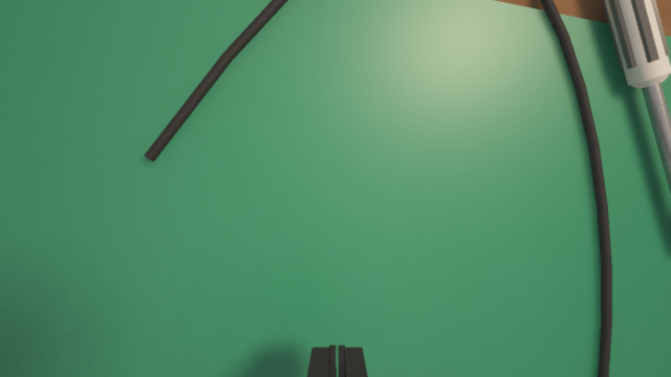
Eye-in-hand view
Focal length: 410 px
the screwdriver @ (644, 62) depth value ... 6.8 in.
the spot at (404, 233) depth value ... 7.1 in.
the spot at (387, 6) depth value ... 6.8 in.
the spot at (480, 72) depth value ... 7.1 in.
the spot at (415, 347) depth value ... 7.3 in.
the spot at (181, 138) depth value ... 6.5 in.
